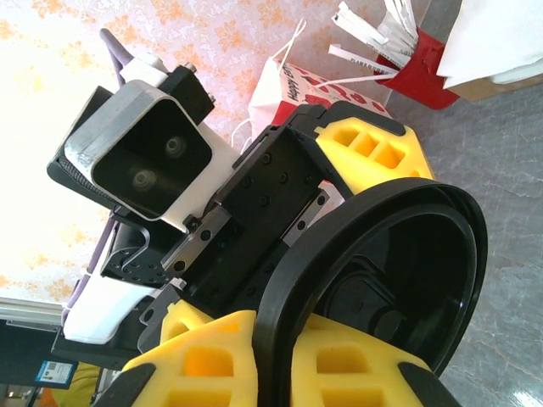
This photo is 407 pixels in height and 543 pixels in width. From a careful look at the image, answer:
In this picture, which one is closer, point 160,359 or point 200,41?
point 160,359

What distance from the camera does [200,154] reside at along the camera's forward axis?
0.147 m

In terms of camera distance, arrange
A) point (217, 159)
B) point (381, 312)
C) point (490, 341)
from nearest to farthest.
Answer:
point (381, 312), point (217, 159), point (490, 341)

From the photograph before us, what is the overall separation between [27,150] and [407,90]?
0.700 metres

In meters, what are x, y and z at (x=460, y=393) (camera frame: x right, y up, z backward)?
(0.225, -0.233, -0.398)

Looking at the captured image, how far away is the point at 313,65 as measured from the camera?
2.331ft

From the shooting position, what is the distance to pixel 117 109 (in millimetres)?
120

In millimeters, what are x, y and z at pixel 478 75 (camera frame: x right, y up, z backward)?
(265, 164, -428)

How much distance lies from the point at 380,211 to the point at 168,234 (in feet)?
0.671

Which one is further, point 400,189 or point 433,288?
point 433,288

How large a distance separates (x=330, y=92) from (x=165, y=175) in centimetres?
51.1

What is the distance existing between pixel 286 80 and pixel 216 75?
207 millimetres

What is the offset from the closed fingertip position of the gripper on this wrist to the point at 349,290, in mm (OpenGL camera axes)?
(23, 7, -10)

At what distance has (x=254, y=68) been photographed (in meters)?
0.680

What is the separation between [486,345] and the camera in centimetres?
38.6

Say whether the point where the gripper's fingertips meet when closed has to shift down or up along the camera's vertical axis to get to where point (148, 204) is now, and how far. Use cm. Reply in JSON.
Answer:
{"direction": "up", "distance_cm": 3.4}

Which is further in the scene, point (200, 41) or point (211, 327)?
point (200, 41)

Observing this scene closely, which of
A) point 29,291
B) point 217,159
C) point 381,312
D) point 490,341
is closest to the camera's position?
point 381,312

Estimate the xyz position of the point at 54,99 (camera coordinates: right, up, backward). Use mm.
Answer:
(-411, 189, -613)

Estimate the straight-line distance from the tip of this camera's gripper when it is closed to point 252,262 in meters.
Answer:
0.089

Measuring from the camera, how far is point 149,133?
0.123m

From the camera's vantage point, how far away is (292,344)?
70 mm

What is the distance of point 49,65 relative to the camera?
59.3cm

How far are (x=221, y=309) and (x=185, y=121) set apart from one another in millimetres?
103

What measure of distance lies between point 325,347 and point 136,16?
2.283ft

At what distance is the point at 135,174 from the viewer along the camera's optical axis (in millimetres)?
127

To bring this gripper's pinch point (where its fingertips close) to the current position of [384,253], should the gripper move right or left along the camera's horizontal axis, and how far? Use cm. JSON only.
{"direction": "right", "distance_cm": 3.6}
